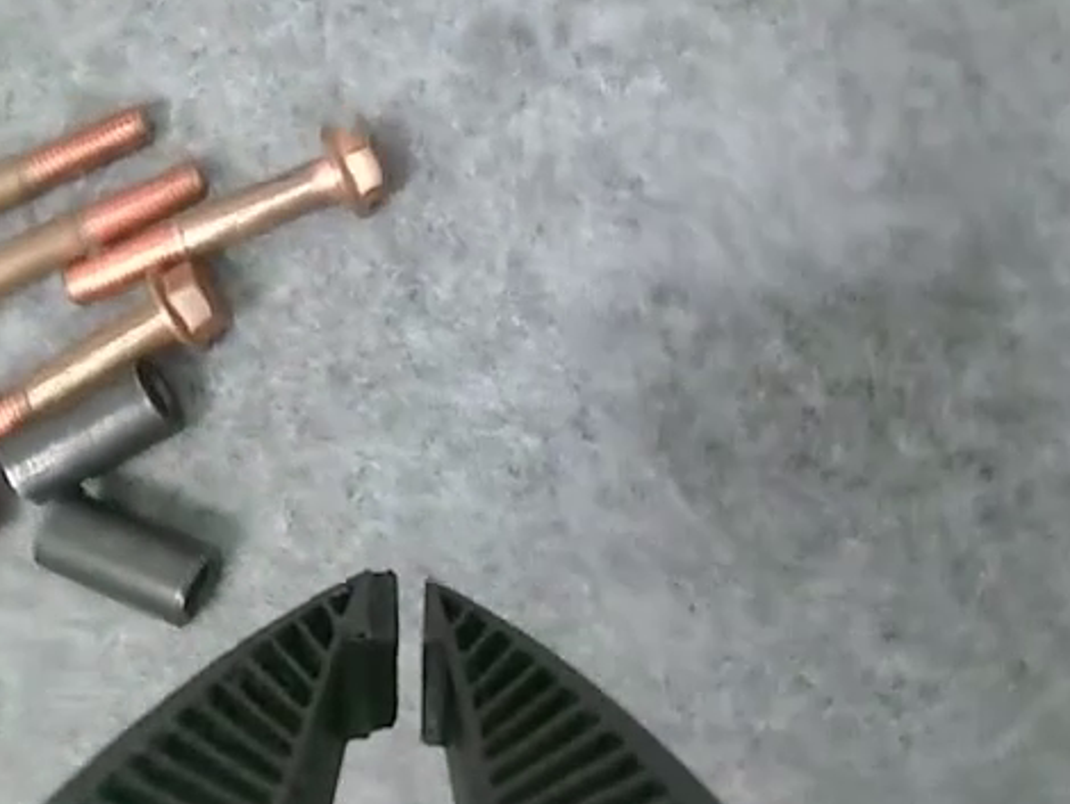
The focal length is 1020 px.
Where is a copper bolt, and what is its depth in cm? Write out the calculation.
Location: (347, 176)
Edge pixels: (119, 243), (379, 161)
Size in the image = √((379 - 119)² + (243 - 161)²) = 273 px
Actual size ≈ 6.0 cm
Distance = focal length × actual size / size in the image = 1020 × 6.0 / 273 = 22.4 cm
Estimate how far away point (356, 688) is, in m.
0.117
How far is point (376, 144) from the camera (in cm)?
22.7
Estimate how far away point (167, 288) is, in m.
0.212
